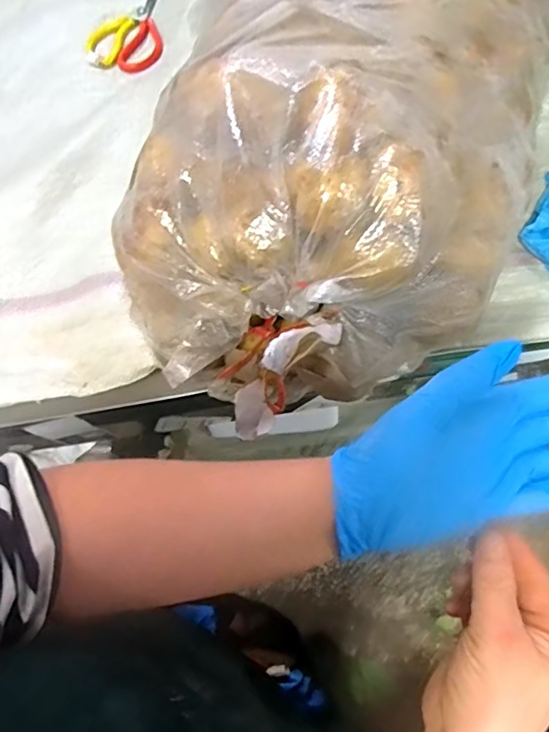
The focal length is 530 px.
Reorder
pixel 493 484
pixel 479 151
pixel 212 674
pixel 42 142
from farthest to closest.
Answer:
pixel 42 142
pixel 479 151
pixel 212 674
pixel 493 484

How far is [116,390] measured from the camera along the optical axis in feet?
1.874

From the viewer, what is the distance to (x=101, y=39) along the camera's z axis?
32.70 inches

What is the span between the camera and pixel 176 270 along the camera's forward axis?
16.85 inches

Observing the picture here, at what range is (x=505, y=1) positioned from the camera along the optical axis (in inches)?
20.51

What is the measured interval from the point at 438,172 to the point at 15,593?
37.1cm

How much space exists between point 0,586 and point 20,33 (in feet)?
2.900

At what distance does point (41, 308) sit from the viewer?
0.627m

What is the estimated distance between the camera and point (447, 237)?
40.6 cm

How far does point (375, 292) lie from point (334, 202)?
0.068m

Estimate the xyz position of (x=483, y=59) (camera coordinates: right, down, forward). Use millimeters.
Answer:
(186, -271, 474)

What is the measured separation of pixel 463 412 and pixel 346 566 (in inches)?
44.39

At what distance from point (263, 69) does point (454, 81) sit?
16.0 cm

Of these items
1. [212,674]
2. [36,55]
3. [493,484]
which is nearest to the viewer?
[493,484]

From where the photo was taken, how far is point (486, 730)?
0.249 metres

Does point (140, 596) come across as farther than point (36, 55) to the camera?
No

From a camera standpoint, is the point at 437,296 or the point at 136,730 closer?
the point at 136,730

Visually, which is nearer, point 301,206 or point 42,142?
point 301,206

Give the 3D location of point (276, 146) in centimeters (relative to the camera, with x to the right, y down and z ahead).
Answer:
(0.2, -15.0, 37.4)

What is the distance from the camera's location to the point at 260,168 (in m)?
0.373

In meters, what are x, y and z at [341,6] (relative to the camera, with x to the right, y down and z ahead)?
(0.055, -0.287, 0.438)

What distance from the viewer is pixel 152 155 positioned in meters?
0.431

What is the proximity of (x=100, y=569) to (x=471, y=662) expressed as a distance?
8.11 inches
